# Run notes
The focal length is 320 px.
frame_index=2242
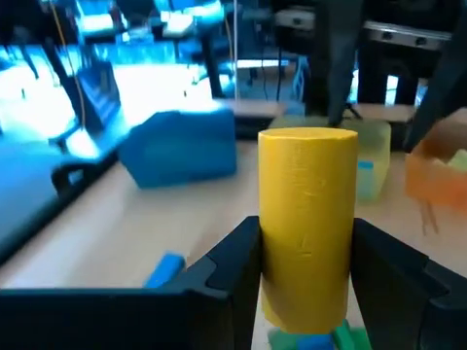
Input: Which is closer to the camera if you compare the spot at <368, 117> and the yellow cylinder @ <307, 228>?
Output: yellow cylinder @ <307, 228>
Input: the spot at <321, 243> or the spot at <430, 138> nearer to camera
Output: spot at <321, 243>
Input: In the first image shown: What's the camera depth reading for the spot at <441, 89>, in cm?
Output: 15.2
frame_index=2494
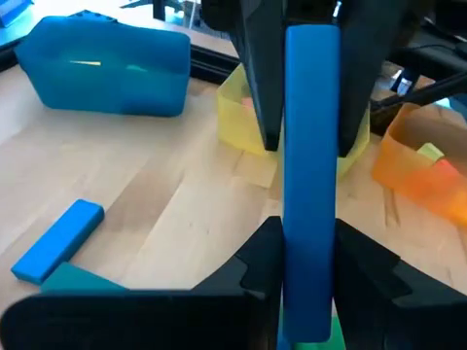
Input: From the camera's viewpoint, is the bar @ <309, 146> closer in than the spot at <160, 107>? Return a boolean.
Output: True
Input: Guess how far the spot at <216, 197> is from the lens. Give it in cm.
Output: 34.3
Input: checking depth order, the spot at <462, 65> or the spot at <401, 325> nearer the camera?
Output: spot at <401, 325>
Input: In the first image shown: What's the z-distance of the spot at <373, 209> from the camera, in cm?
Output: 41.8
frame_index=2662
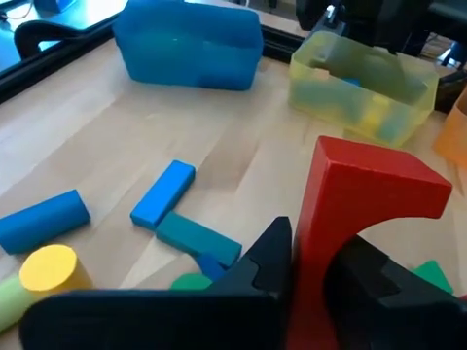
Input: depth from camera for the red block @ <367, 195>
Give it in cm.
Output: 7.1
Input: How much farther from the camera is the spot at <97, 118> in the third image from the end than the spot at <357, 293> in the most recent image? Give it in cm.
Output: 288.7
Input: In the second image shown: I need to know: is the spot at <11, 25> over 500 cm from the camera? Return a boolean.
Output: False
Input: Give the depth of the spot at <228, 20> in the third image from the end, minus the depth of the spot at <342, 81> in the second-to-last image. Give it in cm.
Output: 213.7
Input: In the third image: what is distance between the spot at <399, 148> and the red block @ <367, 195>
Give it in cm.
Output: 38.2
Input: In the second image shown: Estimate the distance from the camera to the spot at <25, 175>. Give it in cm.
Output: 33.2
